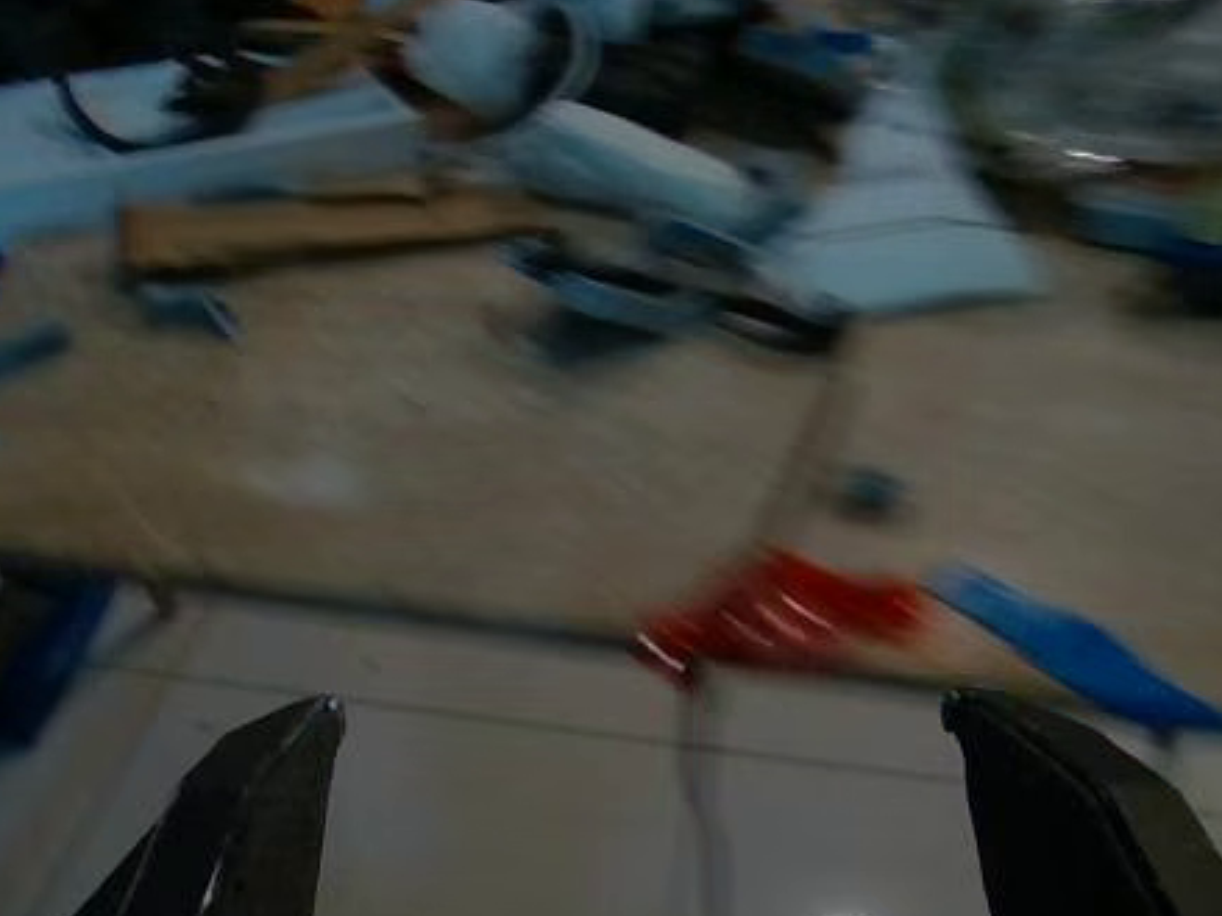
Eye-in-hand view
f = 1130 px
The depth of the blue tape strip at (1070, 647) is 24.1 centimetres.
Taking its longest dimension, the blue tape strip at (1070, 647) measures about 5.9 centimetres.
